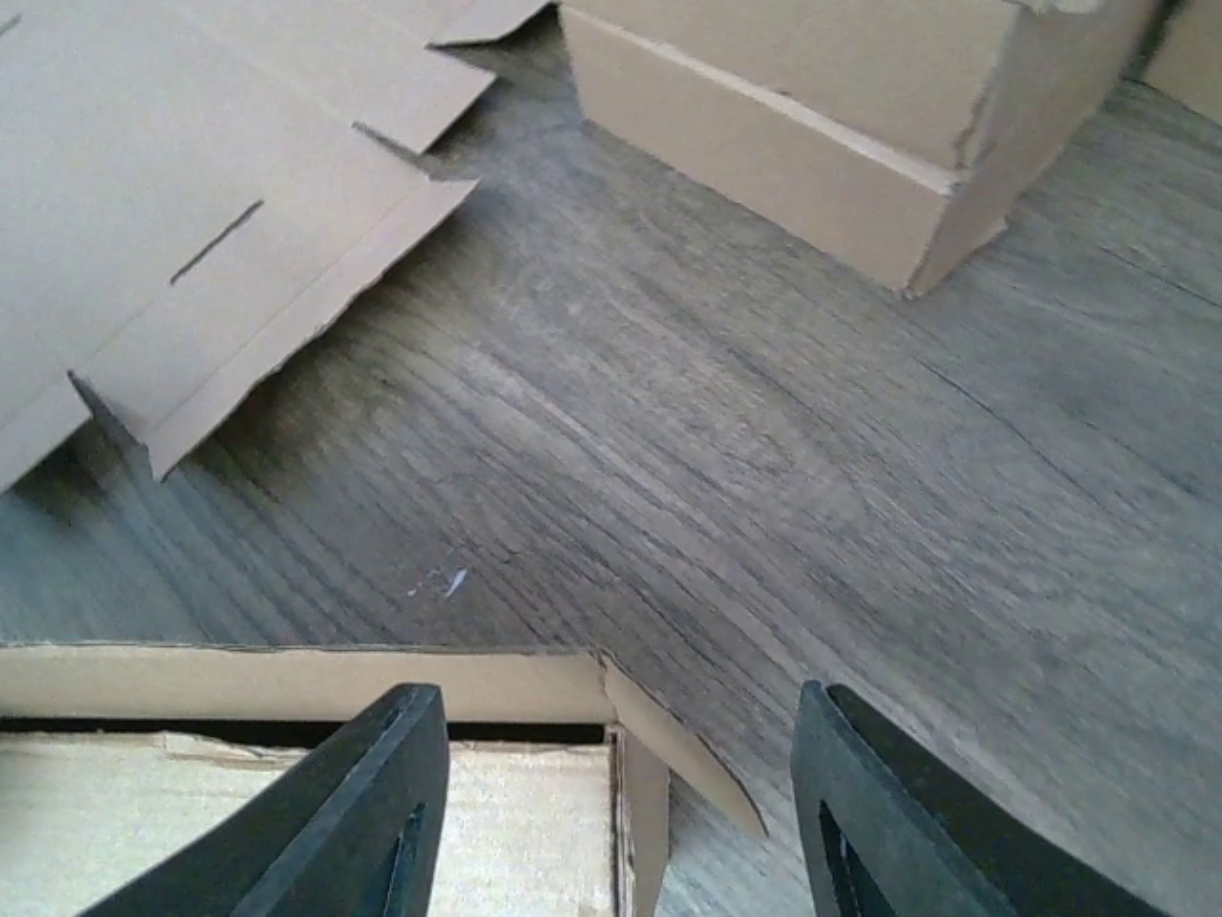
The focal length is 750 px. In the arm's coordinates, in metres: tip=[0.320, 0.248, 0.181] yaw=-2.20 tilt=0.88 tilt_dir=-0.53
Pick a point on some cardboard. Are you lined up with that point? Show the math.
Cardboard: pixel (1186, 67)
Where the gripper would land if lowered vertically: (678, 776)
Gap right in the picture ≈ 0.224 m
Gap up in the picture ≈ 0.272 m
Picture right, in the arm's axes = (cos(yaw), sin(yaw)) = (cos(-2.20), sin(-2.20)) = (-0.589, -0.808)
Picture up, in the arm's axes = (-sin(yaw), cos(yaw)) = (0.808, -0.589)
Move = gap right × picture right + gap up × picture up = 0.224 × (-0.589, -0.808) + 0.272 × (0.808, -0.589) = (0.088, -0.341) m
Goal = tip + move = (0.320, 0.248) + (0.088, -0.341) = (0.408, -0.093) m
Length of the move = √(0.088² + (-0.341)²) = 0.352 m
Lined up (within 0.02 m)? 0.352 ≥ 0.02, so no
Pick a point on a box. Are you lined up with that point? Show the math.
Box: pixel (902, 218)
Where the gripper would land if lowered vertically: (678, 776)
Gap right in the picture ≈ 0.089 m
Gap up in the picture ≈ 0.184 m
Picture right, in the arm's axes = (cos(yaw), sin(yaw)) = (cos(-2.20), sin(-2.20)) = (-0.589, -0.808)
Picture up, in the arm's axes = (-sin(yaw), cos(yaw)) = (0.808, -0.589)
Move = gap right × picture right + gap up × picture up = 0.089 × (-0.589, -0.808) + 0.184 × (0.808, -0.589) = (0.096, -0.180) m
Goal = tip + move = (0.320, 0.248) + (0.096, -0.180) = (0.416, 0.068) m
Length of the move = √(0.096² + (-0.180)²) = 0.204 m
Lined up (within 0.02 m)? 0.204 ≥ 0.02, so no
